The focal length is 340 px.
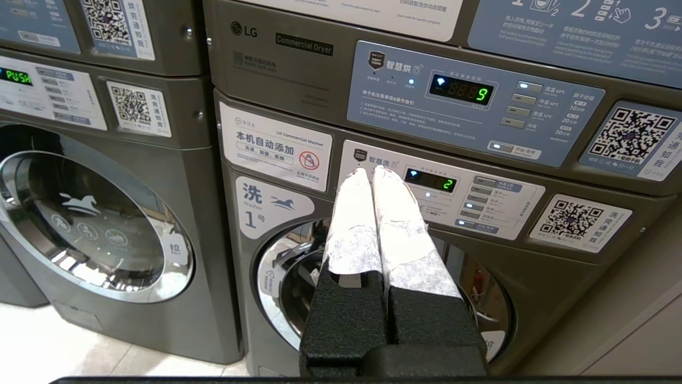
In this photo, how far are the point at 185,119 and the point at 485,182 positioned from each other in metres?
0.49

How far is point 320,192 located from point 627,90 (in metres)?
0.41

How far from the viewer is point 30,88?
588mm

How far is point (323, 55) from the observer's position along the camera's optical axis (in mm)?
429

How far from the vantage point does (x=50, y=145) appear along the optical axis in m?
0.67

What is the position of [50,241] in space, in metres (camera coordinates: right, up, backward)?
(-0.759, -0.129, -0.891)

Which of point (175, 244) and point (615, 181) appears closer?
point (615, 181)

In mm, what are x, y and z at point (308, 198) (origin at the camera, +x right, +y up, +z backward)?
(-57, -10, -575)

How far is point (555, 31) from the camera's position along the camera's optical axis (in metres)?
0.35

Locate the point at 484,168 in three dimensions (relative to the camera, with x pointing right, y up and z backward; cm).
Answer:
(19.0, 3.2, -46.7)

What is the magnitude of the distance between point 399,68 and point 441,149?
12.1cm

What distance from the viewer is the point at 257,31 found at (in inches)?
17.25

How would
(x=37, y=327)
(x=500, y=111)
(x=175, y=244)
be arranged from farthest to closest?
(x=37, y=327) > (x=175, y=244) > (x=500, y=111)

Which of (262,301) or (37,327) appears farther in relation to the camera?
(37,327)

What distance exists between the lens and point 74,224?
0.83m

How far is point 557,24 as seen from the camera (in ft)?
1.15

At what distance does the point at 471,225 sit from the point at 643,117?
0.24 m

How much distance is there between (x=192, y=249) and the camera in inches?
31.26

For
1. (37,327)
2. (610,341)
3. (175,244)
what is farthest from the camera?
(37,327)

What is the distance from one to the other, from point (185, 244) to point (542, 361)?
823 millimetres

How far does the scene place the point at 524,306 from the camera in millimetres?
631

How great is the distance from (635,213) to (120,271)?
43.06 inches
